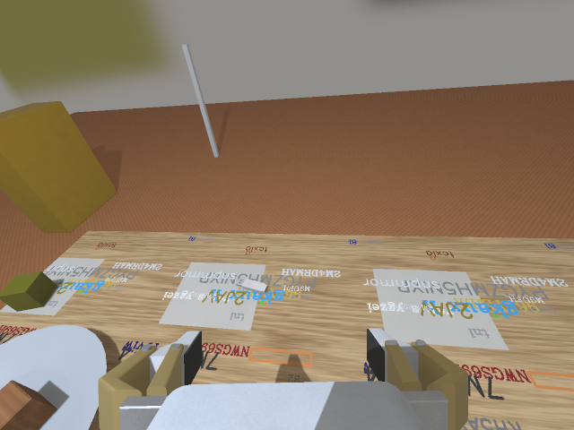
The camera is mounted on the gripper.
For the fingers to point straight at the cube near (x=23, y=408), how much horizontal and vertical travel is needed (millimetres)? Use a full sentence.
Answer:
To line the gripper up with the cube near (x=23, y=408), it should move 268 mm to the left and 120 mm down.
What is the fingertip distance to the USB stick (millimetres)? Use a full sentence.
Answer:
The USB stick sits 244 mm from the gripper's fingertips.
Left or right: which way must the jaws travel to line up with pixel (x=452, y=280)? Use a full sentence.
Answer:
Relative to the gripper, pixel (x=452, y=280) is on the right.
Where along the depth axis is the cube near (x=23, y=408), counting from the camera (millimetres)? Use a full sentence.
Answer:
The picture puts the cube near (x=23, y=408) at a depth of 252 mm.
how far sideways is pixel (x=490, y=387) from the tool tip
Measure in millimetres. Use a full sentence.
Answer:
The lateral offset of pixel (x=490, y=387) from the gripper fingertips is 224 mm to the right.
